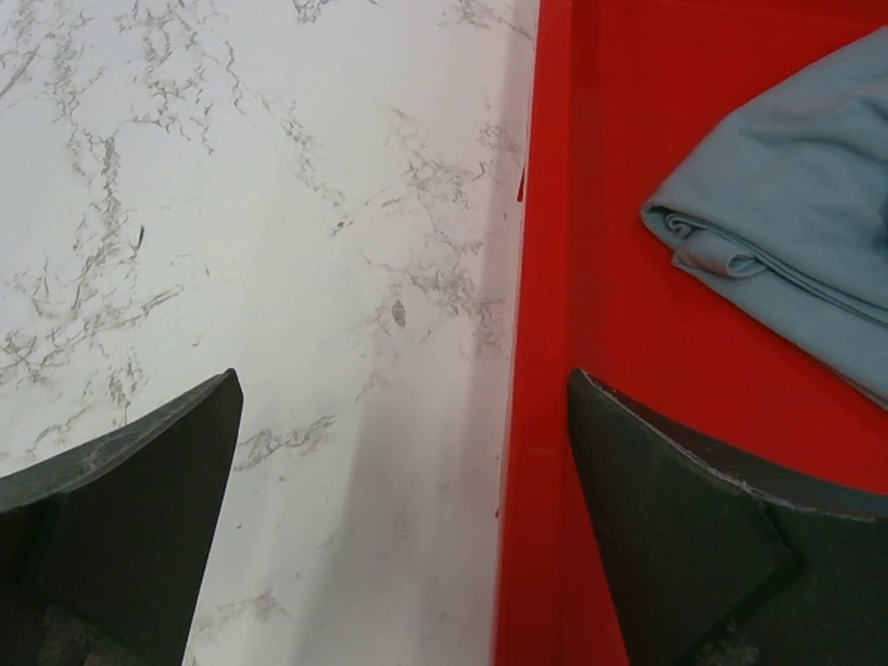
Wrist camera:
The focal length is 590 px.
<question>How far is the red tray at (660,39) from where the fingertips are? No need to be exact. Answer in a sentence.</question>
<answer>Measured from the fingertips, the red tray at (660,39) is 32cm away.</answer>
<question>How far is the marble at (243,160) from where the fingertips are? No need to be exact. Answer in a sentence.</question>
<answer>Measured from the fingertips, the marble at (243,160) is 19cm away.</answer>
